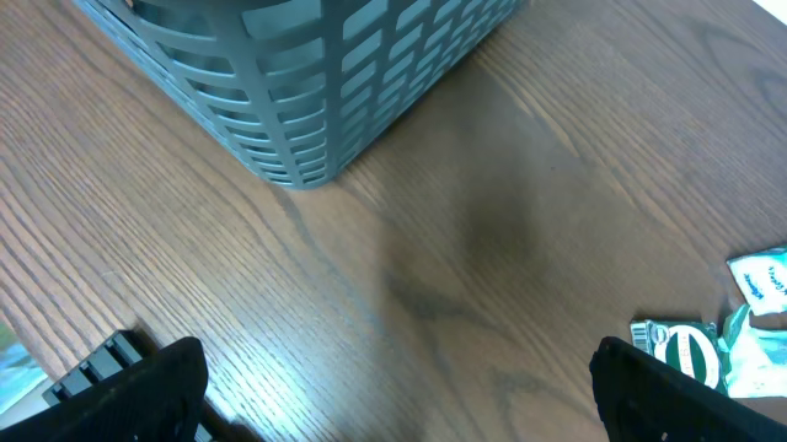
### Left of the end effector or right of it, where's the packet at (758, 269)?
Right

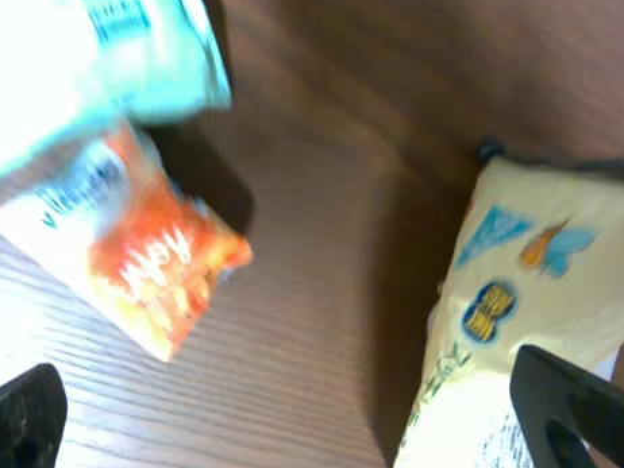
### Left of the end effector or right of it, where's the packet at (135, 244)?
Left

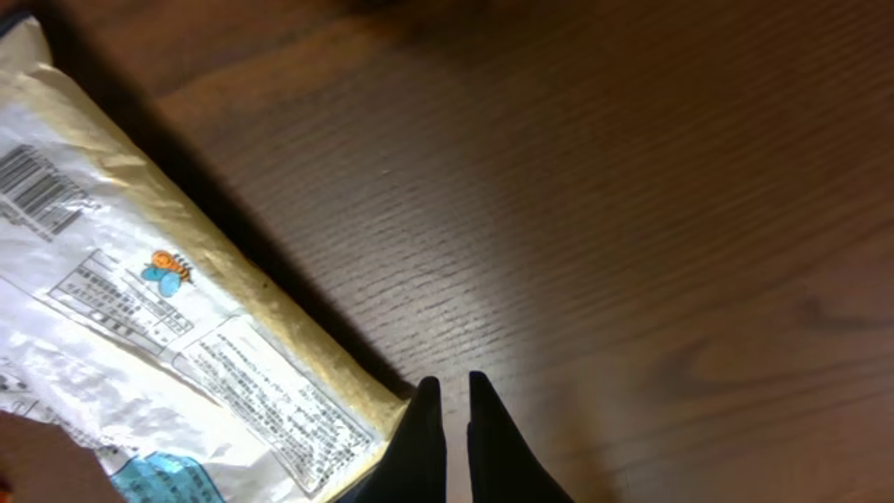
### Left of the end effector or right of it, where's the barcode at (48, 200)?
Left

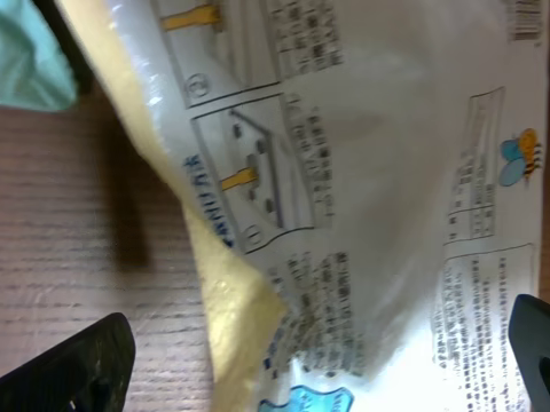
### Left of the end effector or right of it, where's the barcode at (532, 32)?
Right

